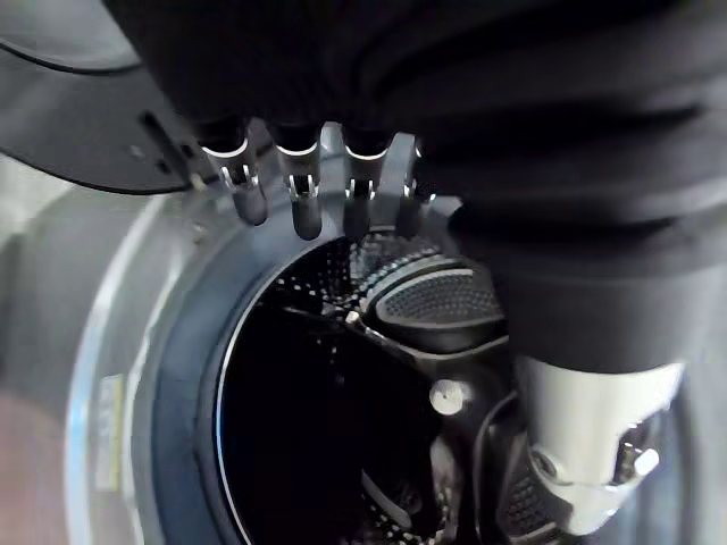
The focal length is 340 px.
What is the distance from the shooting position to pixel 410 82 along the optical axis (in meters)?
0.061

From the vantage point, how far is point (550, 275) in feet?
0.211

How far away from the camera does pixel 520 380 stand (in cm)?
8.5

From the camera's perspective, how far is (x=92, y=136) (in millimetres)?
182

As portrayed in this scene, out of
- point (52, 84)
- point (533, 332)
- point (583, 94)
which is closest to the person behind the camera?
point (583, 94)

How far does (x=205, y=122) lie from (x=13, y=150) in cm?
16.4

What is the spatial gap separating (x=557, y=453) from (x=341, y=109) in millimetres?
96

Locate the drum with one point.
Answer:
[425,301]

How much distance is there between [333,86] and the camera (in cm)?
7.2

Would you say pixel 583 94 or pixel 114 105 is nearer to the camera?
pixel 583 94

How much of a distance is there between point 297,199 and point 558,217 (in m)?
0.132

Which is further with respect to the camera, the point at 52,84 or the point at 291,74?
the point at 52,84

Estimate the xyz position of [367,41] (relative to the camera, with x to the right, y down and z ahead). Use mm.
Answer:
(-1, -42, 59)

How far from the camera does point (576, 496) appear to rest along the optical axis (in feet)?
0.291

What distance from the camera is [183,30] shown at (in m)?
0.066

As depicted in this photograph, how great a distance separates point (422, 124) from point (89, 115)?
20.6 centimetres

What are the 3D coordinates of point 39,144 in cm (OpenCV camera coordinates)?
(-17.4, -7.3, 17.8)

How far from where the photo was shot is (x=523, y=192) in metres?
0.061
